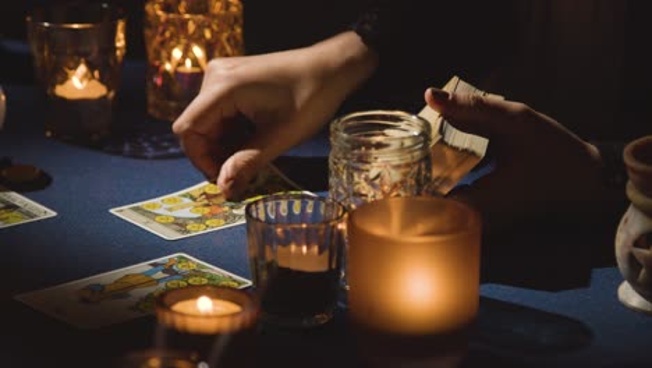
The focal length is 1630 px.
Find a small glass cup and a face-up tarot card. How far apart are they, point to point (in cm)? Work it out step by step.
Small glass cup: at (296, 257), depth ≈ 90.1 cm
Face-up tarot card: at (124, 290), depth ≈ 94.1 cm
Difference across the image ≈ 10.2 cm
Depth difference = 94.1 - 90.1 = 4.0 cm
Straight-line distance = √(difference across the image² + depth difference²) = √(10.2² + 4.0²) = 11.0 cm
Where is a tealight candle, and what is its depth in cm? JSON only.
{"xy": [206, 310], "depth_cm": 83.0}
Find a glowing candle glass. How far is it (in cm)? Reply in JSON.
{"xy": [414, 268], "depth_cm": 82.8}
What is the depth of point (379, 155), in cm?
95.7
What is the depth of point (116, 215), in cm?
106.0
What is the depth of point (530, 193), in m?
1.027
